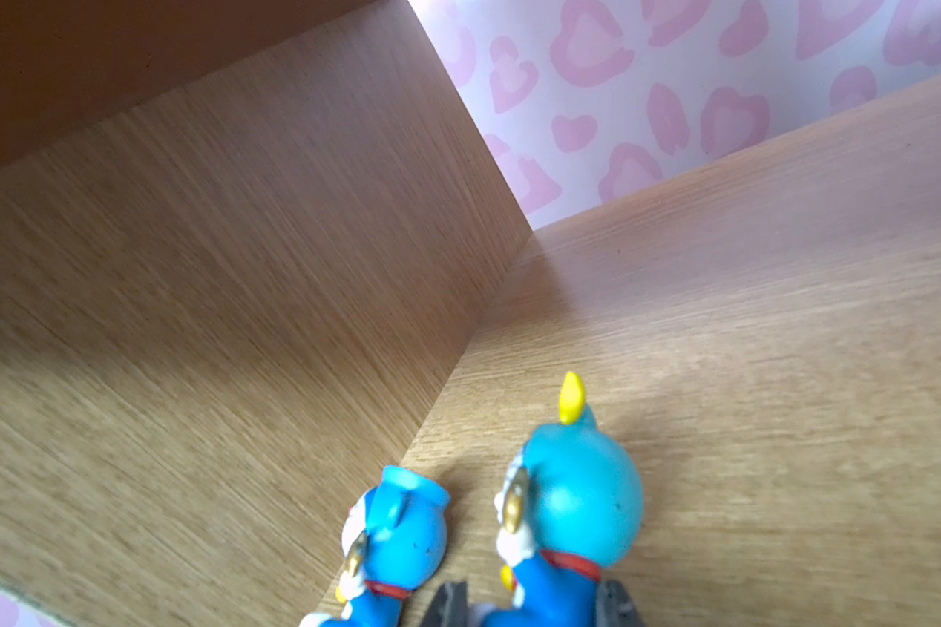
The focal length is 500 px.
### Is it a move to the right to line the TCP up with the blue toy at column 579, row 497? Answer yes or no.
yes

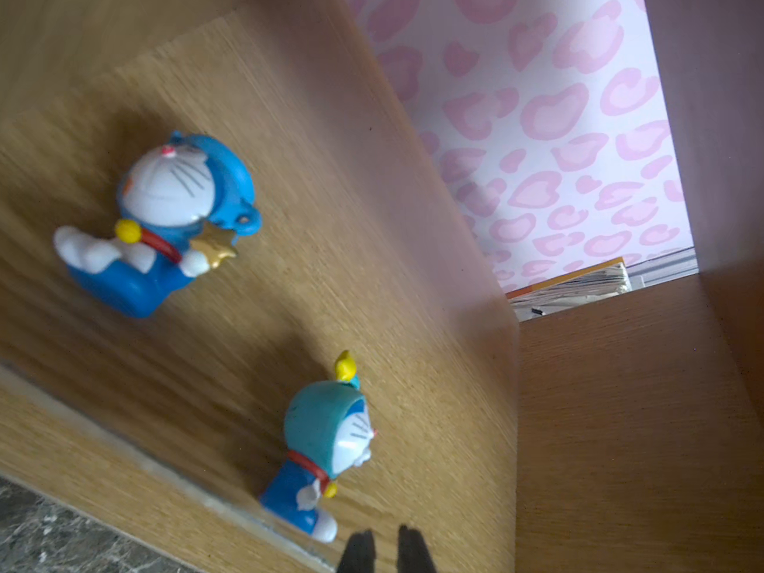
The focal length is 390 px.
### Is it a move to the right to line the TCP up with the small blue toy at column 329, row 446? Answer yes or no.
no

